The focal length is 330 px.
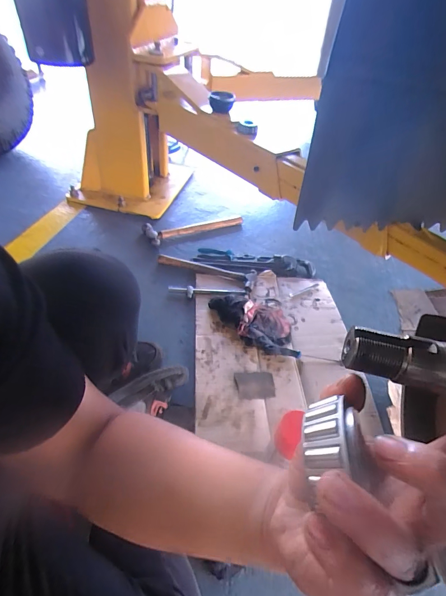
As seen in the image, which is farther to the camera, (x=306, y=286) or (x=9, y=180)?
(x=9, y=180)

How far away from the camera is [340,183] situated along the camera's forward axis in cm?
60.1

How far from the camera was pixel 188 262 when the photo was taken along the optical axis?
1.11 meters

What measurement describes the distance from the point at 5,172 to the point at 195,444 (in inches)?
65.38

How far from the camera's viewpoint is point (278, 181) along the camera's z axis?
0.79m

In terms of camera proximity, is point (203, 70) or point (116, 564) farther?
point (203, 70)

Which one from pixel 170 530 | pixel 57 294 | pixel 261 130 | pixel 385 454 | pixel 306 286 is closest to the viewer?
pixel 385 454

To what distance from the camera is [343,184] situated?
604 millimetres

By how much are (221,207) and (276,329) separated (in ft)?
2.28

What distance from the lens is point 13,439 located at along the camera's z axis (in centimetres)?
26.3

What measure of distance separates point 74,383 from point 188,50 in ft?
4.40

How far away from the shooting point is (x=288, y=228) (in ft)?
4.50

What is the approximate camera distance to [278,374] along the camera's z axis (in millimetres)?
833

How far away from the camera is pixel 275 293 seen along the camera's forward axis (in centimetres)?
106.4

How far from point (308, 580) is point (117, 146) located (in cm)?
135.7

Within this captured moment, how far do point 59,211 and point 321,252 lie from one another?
1.03m

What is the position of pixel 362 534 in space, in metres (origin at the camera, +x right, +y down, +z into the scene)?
(0.054, 0.092, 0.127)

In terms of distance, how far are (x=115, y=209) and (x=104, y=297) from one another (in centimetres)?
104.2

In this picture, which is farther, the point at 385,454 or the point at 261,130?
the point at 261,130

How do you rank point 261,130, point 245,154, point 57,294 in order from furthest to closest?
point 261,130
point 245,154
point 57,294

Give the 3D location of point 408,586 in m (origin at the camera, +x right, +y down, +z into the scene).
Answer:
(0.076, 0.118, 0.134)

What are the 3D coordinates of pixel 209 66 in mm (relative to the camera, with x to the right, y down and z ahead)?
(-54, -942, 1335)

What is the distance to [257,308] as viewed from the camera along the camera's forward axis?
0.98m
